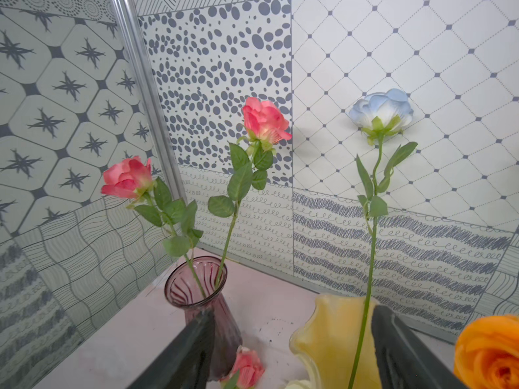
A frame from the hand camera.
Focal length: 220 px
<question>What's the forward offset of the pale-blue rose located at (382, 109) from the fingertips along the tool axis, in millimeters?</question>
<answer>Roughly 279 millimeters.</answer>
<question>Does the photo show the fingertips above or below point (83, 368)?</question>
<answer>Above.</answer>
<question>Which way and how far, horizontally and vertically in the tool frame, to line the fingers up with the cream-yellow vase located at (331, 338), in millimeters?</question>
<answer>56 millimeters right, 231 millimeters down.</answer>
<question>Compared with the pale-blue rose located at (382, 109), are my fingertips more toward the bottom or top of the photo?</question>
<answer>Bottom.</answer>
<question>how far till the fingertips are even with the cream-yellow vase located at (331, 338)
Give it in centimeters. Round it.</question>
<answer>About 14 centimeters.</answer>
